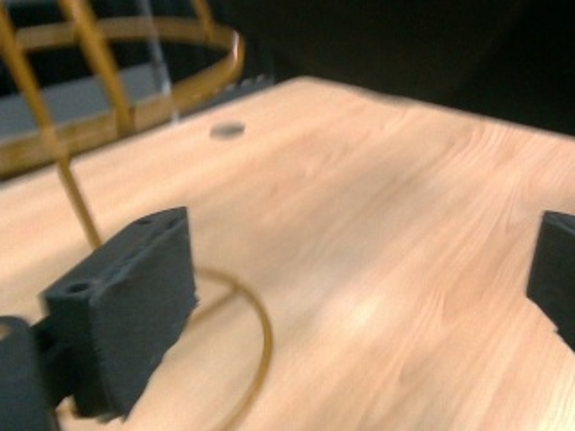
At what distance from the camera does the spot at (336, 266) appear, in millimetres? approximately 318 millimetres
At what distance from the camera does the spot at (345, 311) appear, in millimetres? approximately 278 millimetres
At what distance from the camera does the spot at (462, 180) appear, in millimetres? approximately 410 millimetres
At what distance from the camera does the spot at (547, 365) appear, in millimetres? approximately 225 millimetres
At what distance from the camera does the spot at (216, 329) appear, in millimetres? approximately 276 millimetres
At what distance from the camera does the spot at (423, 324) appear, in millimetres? approximately 261 millimetres
